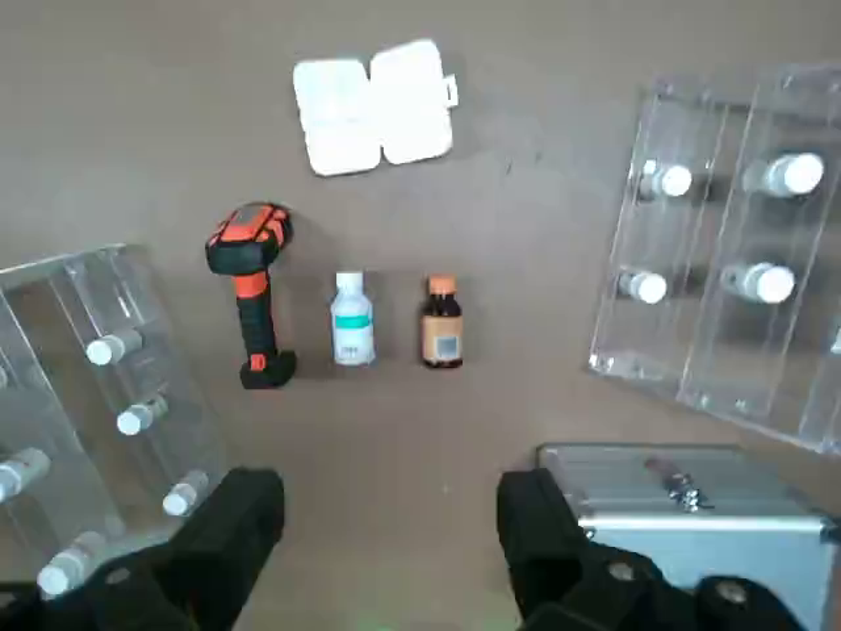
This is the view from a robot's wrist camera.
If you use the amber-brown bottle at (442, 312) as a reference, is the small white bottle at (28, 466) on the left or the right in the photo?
left
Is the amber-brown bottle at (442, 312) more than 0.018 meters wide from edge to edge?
yes
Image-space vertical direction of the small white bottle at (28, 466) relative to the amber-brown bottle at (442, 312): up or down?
down
